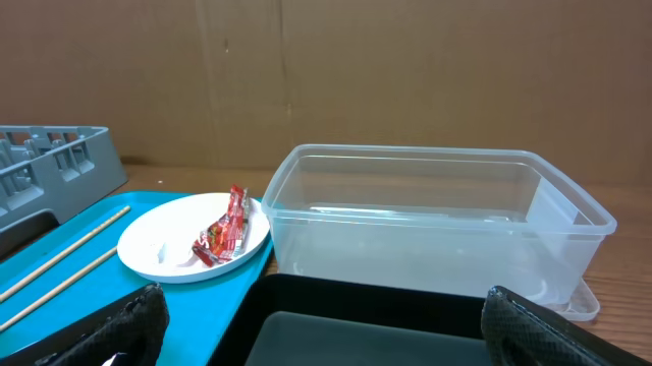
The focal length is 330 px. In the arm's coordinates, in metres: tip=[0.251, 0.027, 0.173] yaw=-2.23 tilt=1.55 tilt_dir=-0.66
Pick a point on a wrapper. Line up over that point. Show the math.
Wrapper: pixel (226, 234)
Going straight down, the gripper lands: below the picture
Gap right in the picture ~ -0.125 m
Gap up in the picture ~ 0.270 m
Picture right, in the arm's axes = (cos(yaw), sin(yaw)) = (cos(-2.23), sin(-2.23)) = (-0.612, -0.790)
Picture up, in the arm's axes = (-sin(yaw), cos(yaw)) = (0.790, -0.612)
Move = gap right * picture right + gap up * picture up = -0.125 * (-0.612, -0.790) + 0.270 * (0.790, -0.612) = (0.290, -0.066) m
New position = tip + move = (0.251, 0.027) + (0.290, -0.066) = (0.541, -0.039) m
Length of the move = sqrt(0.290**2 + (-0.066)**2) = 0.297 m
Already lined up (within 0.02 m)? 0.297 >= 0.02, so no
